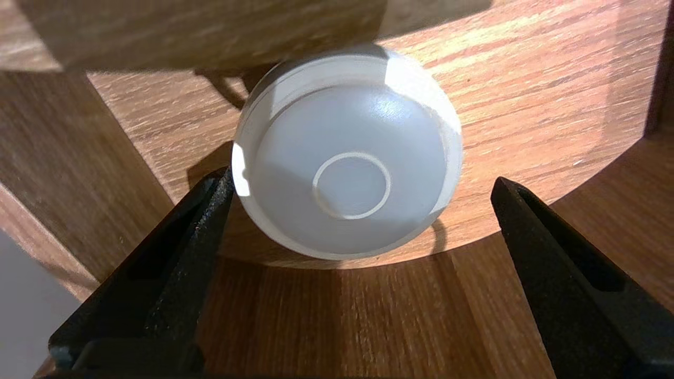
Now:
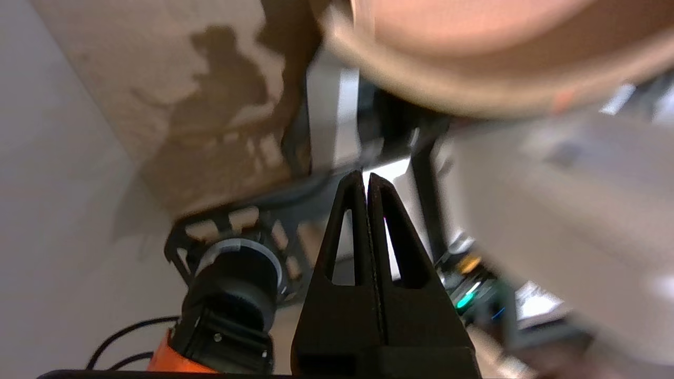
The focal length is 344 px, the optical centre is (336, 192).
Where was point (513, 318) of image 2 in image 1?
out of view
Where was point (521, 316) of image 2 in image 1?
out of view
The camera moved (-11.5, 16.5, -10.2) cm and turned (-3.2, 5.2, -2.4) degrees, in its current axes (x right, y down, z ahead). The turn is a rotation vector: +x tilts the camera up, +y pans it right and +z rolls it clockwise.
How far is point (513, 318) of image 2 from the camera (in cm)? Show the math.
Same point in image 1: out of view, so can't triangulate
Depth by eye ≈ 41.6 cm
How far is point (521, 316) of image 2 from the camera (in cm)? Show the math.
Same point in image 1: out of view, so can't triangulate
Depth by eye ≈ 41.6 cm
